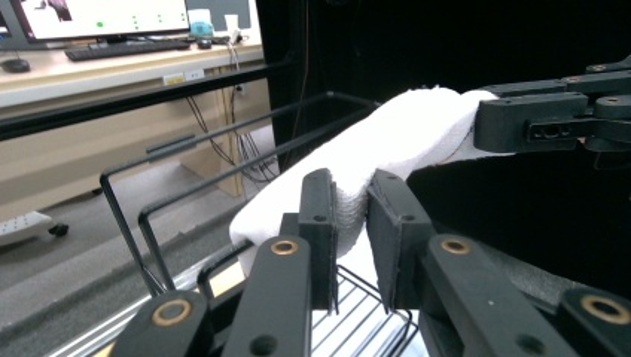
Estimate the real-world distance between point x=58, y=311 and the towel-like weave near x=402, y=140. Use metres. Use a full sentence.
The distance from point x=58, y=311 to the towel-like weave near x=402, y=140 is 1.455 m.
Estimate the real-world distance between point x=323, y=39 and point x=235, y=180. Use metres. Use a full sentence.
The distance from point x=323, y=39 to point x=235, y=180 is 0.829 m.
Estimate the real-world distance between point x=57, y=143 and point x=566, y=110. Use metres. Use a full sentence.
The distance from point x=57, y=143 to point x=566, y=110 is 1.349 m.
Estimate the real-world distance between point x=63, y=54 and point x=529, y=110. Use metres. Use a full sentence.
The distance from point x=63, y=54 to point x=529, y=110 is 1.612 m.
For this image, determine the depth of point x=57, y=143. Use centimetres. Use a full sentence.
Looking through the camera, point x=57, y=143 is about 106.9 cm away.
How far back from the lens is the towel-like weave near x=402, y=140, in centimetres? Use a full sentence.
The towel-like weave near x=402, y=140 sits 13.6 cm from the camera.
